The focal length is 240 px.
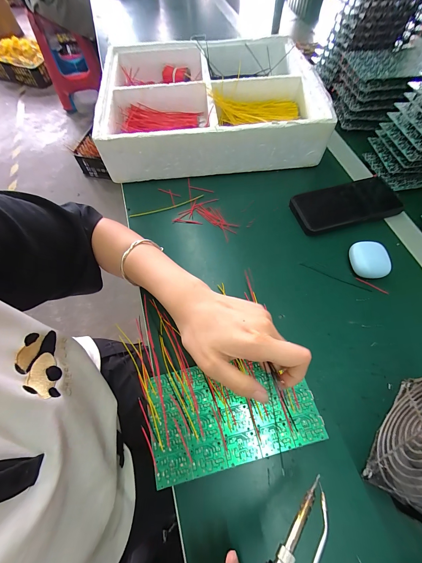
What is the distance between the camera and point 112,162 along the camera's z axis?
1.351 ft

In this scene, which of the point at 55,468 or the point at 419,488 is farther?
the point at 55,468

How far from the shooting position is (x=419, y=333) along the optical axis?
0.29 meters

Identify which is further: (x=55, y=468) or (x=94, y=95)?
(x=94, y=95)

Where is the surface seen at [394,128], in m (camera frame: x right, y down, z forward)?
(0.316, -0.259, 0.422)

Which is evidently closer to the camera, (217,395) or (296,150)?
(217,395)

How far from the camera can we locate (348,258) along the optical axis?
0.35 metres

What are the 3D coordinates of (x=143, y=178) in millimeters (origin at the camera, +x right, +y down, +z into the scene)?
(-120, -181, 440)

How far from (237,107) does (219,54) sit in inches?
10.30

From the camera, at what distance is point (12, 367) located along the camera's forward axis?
208 millimetres

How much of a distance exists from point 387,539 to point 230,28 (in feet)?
4.70

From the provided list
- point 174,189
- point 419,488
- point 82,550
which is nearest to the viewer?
point 419,488

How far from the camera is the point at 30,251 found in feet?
0.80

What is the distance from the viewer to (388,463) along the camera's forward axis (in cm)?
20.2

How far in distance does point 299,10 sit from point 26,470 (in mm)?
1718

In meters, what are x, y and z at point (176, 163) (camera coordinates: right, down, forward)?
(-0.057, -0.196, 0.418)

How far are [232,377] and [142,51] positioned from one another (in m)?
0.69

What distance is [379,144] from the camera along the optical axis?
44.9cm

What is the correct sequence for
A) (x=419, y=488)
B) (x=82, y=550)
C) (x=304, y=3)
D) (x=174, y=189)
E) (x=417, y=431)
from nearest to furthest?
(x=419, y=488) → (x=417, y=431) → (x=82, y=550) → (x=174, y=189) → (x=304, y=3)

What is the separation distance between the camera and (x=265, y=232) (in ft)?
1.24

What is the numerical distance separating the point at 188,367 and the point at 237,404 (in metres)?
0.07

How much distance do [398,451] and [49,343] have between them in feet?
1.16

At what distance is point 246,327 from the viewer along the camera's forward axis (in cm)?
20.4
